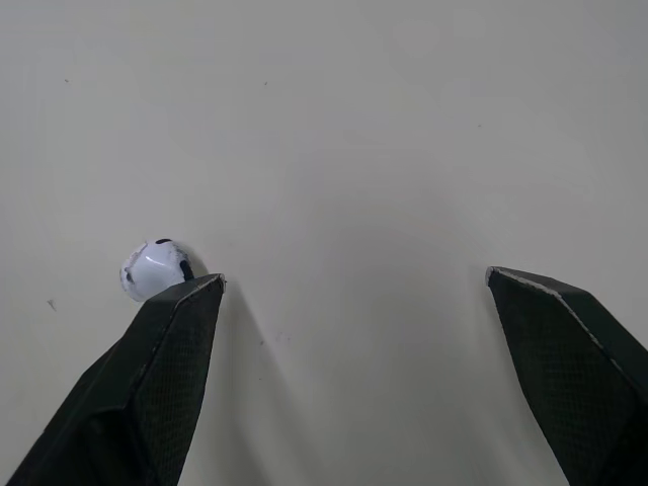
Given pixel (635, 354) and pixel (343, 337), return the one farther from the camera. Pixel (343, 337)
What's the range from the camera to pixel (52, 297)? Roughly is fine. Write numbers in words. Eleven centimetres
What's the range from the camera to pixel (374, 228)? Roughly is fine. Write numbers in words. Twelve centimetres
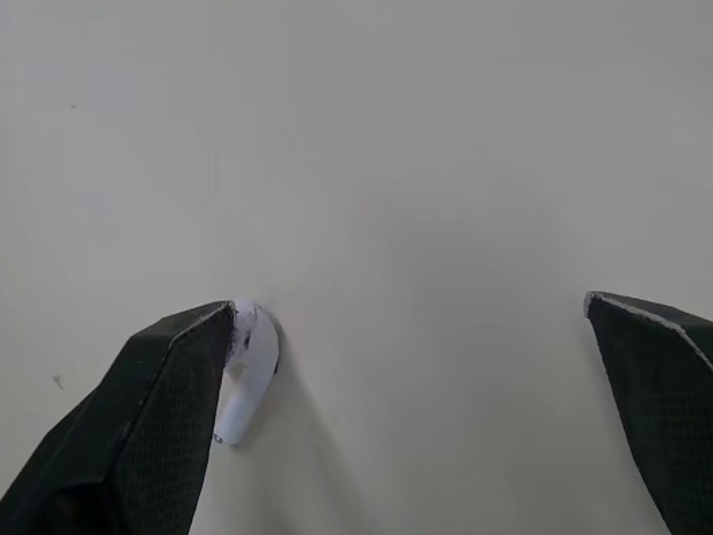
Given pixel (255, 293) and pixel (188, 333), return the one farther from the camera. Pixel (255, 293)
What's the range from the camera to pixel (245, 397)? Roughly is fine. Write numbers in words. Twelve centimetres
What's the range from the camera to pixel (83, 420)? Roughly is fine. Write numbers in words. Six centimetres
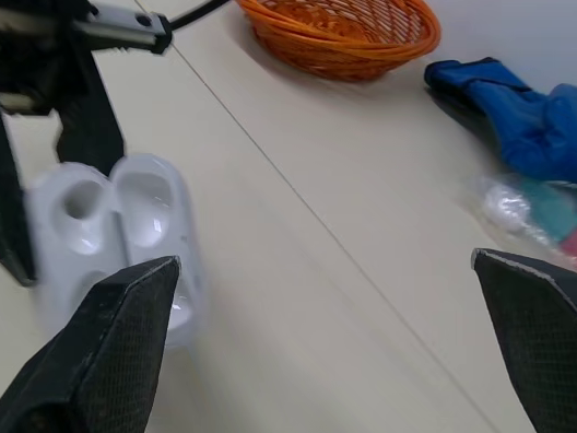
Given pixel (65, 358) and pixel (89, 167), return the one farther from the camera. Pixel (89, 167)
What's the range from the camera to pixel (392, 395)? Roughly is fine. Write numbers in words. Twenty-nine centimetres
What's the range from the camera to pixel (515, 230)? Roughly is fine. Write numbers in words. Forty-two centimetres
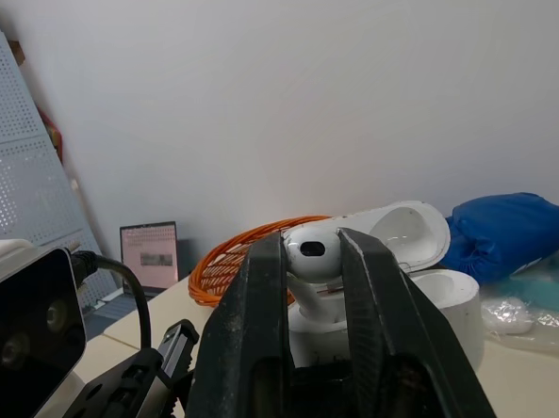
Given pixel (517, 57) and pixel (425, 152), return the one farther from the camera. Pixel (425, 152)
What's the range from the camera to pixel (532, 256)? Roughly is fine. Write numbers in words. Forty-four centimetres
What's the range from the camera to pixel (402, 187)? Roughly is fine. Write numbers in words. Sixty-five centimetres
